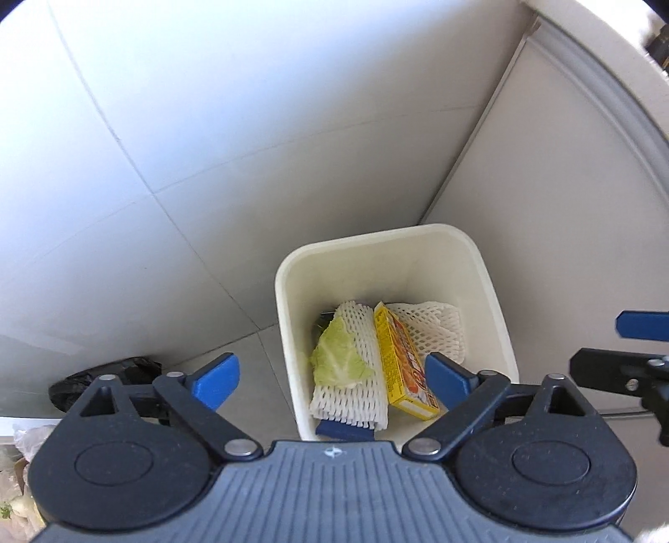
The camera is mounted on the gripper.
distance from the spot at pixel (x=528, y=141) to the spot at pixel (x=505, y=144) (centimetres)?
3.2 centimeters
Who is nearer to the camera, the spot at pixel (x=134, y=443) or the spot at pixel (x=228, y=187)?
The spot at pixel (x=134, y=443)
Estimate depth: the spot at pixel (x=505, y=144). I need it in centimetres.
25.8 centimeters
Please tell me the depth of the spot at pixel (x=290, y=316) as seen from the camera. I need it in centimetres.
29.5 centimeters
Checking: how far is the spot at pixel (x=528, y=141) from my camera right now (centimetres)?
22.8 centimeters
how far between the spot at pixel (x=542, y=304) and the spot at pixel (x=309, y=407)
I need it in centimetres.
28.7 centimeters
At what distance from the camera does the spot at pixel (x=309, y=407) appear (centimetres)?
27.5 centimeters
